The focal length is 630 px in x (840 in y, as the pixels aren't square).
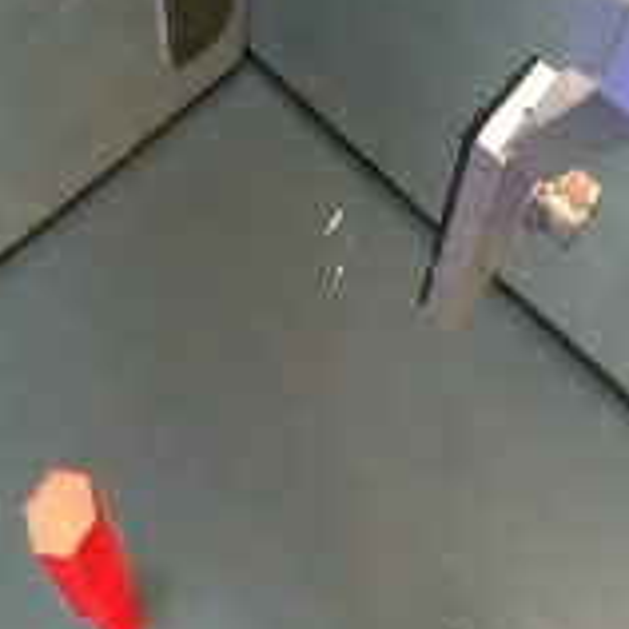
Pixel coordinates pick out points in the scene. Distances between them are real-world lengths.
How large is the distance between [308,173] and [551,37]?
150 mm

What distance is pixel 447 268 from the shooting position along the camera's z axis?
128 mm

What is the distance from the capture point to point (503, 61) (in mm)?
341

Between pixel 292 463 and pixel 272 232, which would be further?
pixel 272 232

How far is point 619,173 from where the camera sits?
326mm

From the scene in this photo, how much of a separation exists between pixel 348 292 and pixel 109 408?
138 mm

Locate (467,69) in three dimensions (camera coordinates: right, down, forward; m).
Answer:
(0.086, -0.104, 0.353)

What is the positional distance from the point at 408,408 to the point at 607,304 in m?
0.113

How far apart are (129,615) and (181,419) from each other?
84 millimetres

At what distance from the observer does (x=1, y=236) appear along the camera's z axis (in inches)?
13.47

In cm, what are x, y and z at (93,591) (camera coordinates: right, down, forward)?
(-7.4, 7.0, 20.7)

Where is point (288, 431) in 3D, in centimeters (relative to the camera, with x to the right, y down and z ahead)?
(-1.3, 4.4, 31.7)

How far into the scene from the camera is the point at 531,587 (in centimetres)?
29.3

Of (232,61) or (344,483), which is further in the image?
(232,61)

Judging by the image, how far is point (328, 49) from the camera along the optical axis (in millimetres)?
395

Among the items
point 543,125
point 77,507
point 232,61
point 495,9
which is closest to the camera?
point 543,125

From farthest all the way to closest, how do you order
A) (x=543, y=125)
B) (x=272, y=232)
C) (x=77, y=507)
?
(x=272, y=232)
(x=77, y=507)
(x=543, y=125)

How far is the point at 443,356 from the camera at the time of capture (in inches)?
13.46

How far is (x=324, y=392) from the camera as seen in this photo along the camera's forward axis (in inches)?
12.91

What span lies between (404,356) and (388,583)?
0.300 ft

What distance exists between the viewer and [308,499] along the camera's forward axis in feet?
0.993

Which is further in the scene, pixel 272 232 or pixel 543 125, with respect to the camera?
pixel 272 232

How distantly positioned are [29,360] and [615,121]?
0.305 m
